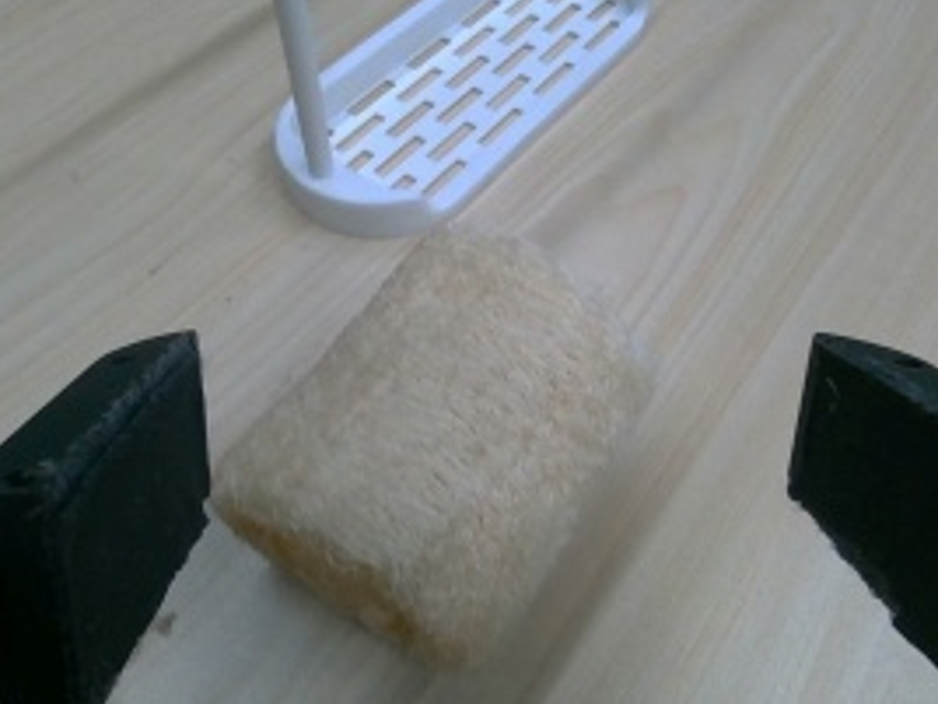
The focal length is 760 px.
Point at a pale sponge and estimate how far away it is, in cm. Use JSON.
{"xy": [400, 481], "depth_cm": 12.8}
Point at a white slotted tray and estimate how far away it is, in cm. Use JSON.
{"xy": [463, 78], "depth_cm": 27.1}
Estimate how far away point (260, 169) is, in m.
0.25
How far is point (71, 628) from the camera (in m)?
0.07
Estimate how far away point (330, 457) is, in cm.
12.9
